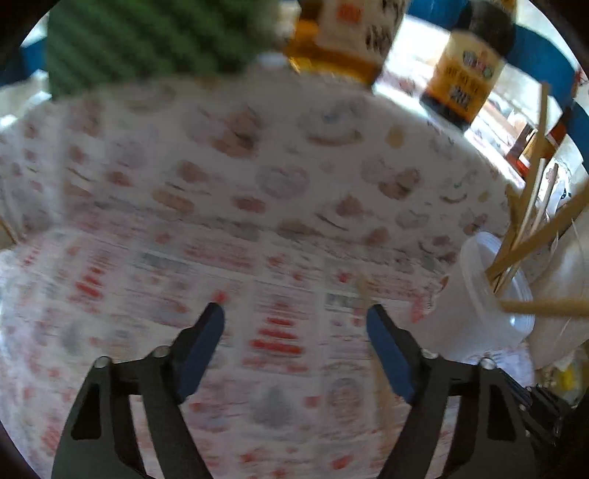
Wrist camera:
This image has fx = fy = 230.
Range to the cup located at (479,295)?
11.3 cm
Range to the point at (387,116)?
12.5 cm
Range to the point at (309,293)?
18.7 cm
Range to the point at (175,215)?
20.2 cm
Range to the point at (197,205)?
19.5 cm
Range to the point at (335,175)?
16.5 cm
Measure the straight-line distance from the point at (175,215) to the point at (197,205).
2.9 cm
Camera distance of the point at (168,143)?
13.4 cm
